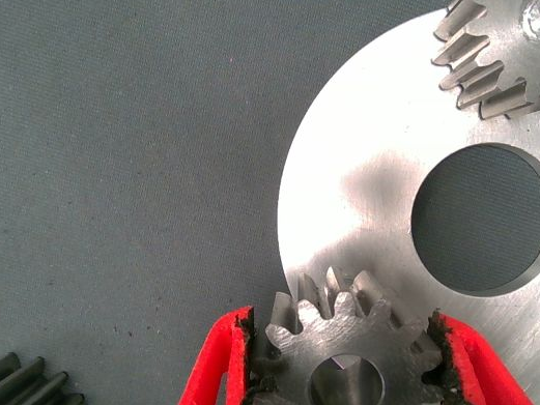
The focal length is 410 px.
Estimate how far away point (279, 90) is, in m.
0.132
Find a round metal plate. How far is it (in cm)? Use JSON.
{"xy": [381, 124], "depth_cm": 12.7}
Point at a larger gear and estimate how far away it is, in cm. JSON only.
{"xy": [347, 371], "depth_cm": 9.2}
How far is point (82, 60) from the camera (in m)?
0.130
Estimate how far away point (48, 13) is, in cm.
12.9
